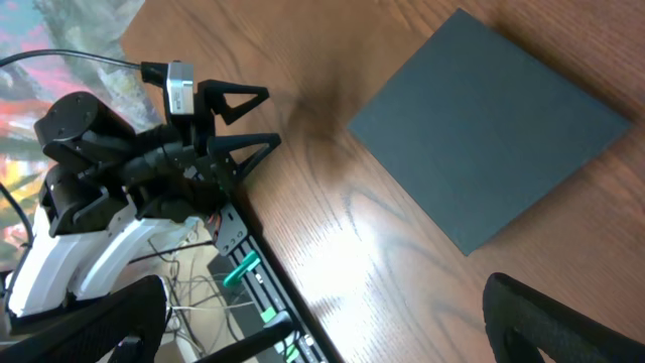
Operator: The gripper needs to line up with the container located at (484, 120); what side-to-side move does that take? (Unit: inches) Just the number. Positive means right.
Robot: 7
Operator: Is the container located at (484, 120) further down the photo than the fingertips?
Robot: no
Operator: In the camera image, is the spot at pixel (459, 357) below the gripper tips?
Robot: yes
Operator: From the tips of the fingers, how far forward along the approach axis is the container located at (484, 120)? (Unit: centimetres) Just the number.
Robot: 26
